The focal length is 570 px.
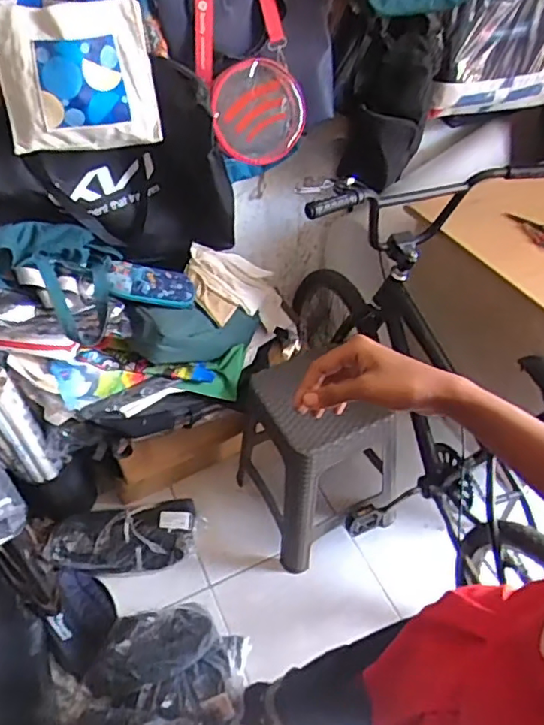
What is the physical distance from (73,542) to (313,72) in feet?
4.198

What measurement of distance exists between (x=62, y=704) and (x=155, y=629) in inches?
9.42

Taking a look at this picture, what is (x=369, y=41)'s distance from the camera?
124.6 cm

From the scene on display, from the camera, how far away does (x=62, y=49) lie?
3.024 ft

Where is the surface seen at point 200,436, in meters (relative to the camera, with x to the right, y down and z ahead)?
(-0.197, 0.201, 1.570)

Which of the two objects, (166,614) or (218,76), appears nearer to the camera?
(218,76)

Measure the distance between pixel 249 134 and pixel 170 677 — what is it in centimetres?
119.1

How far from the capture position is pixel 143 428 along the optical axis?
53.89 inches

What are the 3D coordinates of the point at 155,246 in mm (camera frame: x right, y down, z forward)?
(-287, -286, 1384)

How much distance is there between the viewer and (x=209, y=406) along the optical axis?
56.46 inches

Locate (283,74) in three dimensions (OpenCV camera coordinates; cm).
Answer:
(2.5, -61.0, 117.5)

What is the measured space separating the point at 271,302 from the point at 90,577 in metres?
0.852

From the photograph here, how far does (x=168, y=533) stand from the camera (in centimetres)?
153.3

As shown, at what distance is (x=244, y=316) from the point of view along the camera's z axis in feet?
4.755

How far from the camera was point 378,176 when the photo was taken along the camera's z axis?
60.97 inches

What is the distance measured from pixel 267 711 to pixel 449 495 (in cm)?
61.9

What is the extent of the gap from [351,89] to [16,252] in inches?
32.64

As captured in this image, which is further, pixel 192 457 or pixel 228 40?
pixel 192 457

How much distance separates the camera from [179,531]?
5.068 ft

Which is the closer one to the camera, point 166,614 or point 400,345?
point 166,614

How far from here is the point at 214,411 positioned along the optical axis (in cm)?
147.7

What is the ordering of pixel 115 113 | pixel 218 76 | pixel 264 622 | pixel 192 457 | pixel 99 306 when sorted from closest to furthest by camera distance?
pixel 115 113 < pixel 218 76 < pixel 99 306 < pixel 264 622 < pixel 192 457

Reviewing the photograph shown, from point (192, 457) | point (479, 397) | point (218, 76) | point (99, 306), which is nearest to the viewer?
point (479, 397)
